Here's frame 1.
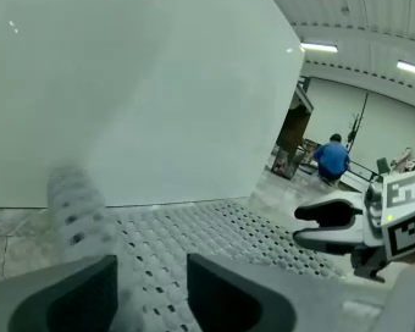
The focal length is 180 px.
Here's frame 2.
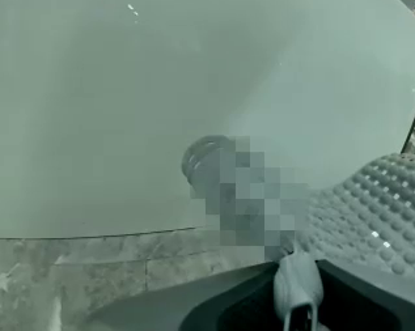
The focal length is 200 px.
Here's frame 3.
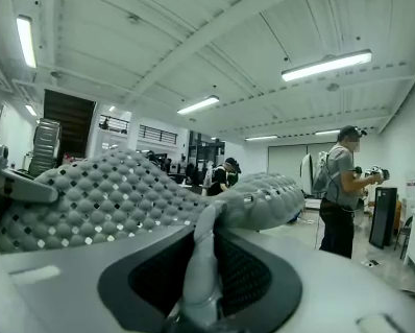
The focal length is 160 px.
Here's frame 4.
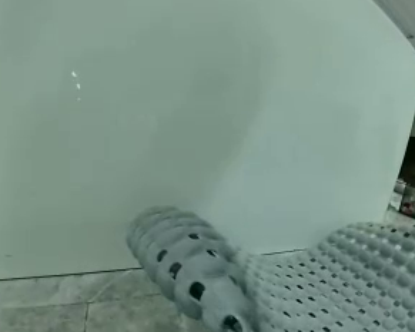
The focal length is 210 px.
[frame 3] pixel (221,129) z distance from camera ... 498.6 cm
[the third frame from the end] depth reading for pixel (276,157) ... 36.1 cm
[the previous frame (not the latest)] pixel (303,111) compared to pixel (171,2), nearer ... Pixel (171,2)
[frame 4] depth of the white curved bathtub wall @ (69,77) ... 23.0 cm
